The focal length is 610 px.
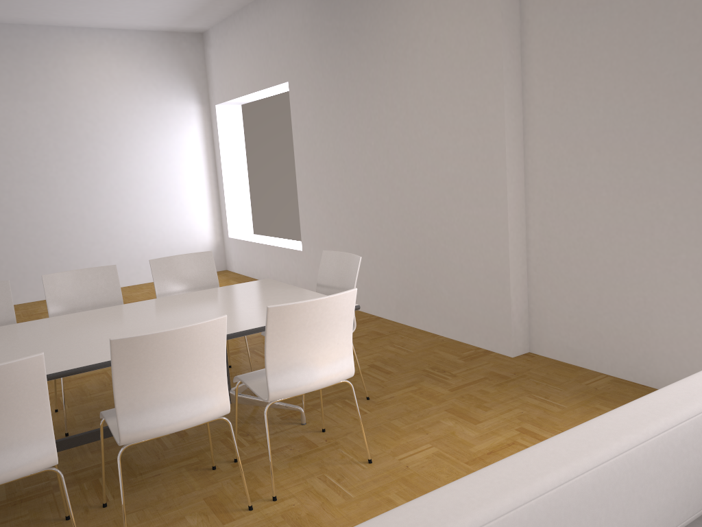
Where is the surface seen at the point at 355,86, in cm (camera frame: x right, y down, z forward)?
(4, -155, 575)

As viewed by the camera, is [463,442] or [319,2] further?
[319,2]

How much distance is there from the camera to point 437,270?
5106mm

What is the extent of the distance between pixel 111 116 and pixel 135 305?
5256 mm

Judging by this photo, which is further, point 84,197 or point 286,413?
point 84,197

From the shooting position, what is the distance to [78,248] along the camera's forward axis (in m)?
8.18

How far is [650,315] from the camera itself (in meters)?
3.74

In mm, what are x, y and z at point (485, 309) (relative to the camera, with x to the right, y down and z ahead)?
(1035, 450, 4694)

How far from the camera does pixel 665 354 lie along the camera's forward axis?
145 inches

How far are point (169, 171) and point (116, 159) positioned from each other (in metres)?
0.75

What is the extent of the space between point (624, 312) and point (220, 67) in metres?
6.49

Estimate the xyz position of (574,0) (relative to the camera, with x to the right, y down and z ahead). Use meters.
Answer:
(1.42, -1.60, 3.88)

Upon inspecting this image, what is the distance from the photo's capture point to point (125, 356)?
237 cm

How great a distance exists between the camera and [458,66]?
15.0 ft

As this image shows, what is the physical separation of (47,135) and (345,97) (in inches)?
170

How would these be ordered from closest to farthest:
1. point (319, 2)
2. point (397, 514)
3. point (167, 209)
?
point (397, 514), point (319, 2), point (167, 209)

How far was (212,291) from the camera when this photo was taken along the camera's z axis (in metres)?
4.10

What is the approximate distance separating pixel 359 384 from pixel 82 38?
6.40 m

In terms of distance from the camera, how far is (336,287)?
405 cm

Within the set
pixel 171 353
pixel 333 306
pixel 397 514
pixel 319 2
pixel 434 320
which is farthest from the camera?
pixel 319 2

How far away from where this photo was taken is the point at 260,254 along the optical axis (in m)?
8.17

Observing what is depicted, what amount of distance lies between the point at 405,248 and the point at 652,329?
224cm

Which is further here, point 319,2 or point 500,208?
point 319,2
